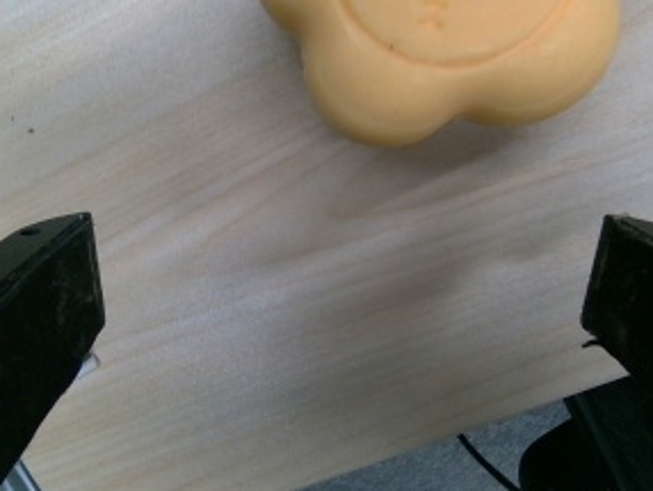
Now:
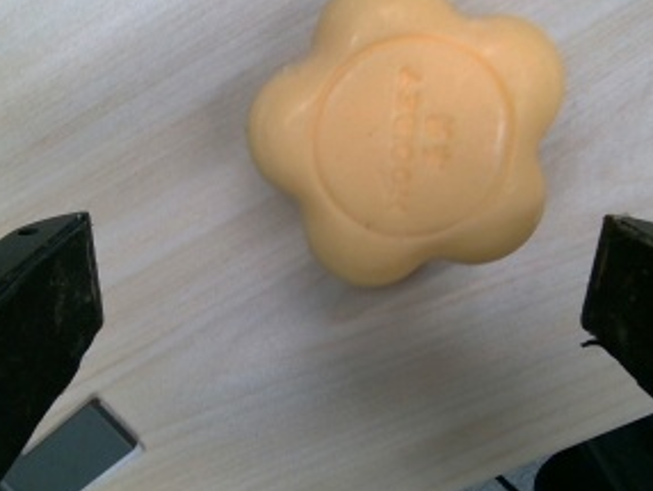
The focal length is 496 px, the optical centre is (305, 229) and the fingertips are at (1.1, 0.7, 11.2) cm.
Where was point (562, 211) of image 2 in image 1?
[619, 95]
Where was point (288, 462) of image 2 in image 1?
[266, 388]
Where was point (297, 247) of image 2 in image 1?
[296, 124]
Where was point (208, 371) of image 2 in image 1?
[182, 272]
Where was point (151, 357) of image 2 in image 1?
[114, 252]
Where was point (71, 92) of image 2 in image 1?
out of view
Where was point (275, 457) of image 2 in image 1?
[251, 382]
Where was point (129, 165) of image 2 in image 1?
[98, 10]
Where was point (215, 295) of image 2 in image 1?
[194, 179]
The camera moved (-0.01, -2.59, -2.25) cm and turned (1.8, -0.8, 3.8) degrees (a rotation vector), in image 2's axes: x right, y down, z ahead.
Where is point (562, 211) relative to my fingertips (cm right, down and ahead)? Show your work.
Match in image 1: (619, 95)
Lens distortion: small
With the camera's turn undone = (619, 95) rotated by (-1.8, 0.8, -3.8) degrees = (617, 90)
Parallax in y = 90 − 211 = -121 px
Pixels from centre = 90 − 229 = -139 px
Depth = (focal length × move down − pixels from centre × move ahead) ÷ parallax = (496 × (-2.59) − (-139) × (-2.25)) ÷ (-121) = (-1284.64 − 312.75) ÷ (-121) = -1597.39 ÷ (-121) = 13.2 cm
Right of the camera = (x − centre x) × depth ÷ focal length = (562 − 305) × 13.2 ÷ 496 = 6.8 cm
Down from the camera = (y − centre y) × depth ÷ focal length = (211 − 229) × 13.2 ÷ 496 = -0.5 cm
From the fingertips = (right, down, depth) − fingertips = (6.8, -0.5, 13.2) − (1.1, 0.7, 11.2) = (5.7, -1.2, 2.0) cm
Between the fingers? no
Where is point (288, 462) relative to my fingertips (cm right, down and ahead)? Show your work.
Match in image 1: (266, 388)
Lens distortion: small
With the camera's turn undone = (266, 388) rotated by (-1.8, 0.8, -3.8) degrees = (284, 407)
Parallax in y = 407 − 462 = -55 px
Pixels from centre = 407 − 229 = 178 px
Depth = (focal length × move down − pixels from centre × move ahead) ÷ parallax = (496 × (-2.59) − 178 × (-2.25)) ÷ (-55) = (-1284.64 − (-400.5)) ÷ (-55) = -884.14 ÷ (-55) = 16.1 cm
Right of the camera = (x − centre x) × depth ÷ focal length = (288 − 305) × 16.1 ÷ 496 = -0.6 cm
Down from the camera = (y − centre y) × depth ÷ focal length = (462 − 229) × 16.1 ÷ 496 = 7.6 cm
From the fingertips = (right, down, depth) − fingertips = (-0.6, 7.6, 16.1) − (1.1, 0.7, 11.2) = (-1.7, 6.9, 4.9) cm
Between the fingers? no
